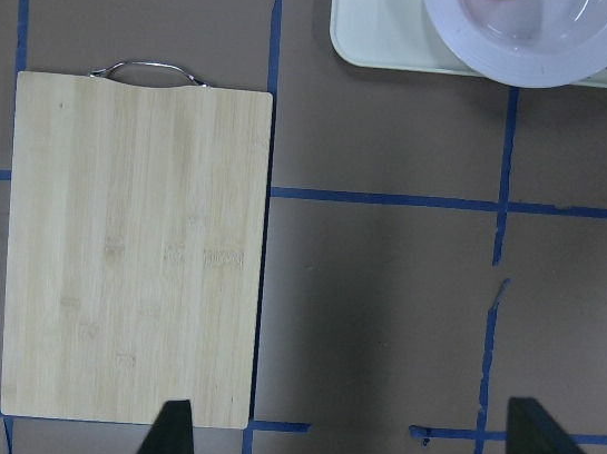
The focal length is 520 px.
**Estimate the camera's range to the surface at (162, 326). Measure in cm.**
49.9 cm

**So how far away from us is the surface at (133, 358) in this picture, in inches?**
19.7 in

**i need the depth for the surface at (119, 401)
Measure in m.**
0.502 m

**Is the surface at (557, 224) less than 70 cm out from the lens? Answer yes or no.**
yes

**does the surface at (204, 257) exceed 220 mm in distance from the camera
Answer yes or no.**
yes

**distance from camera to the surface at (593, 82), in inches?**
20.4 in

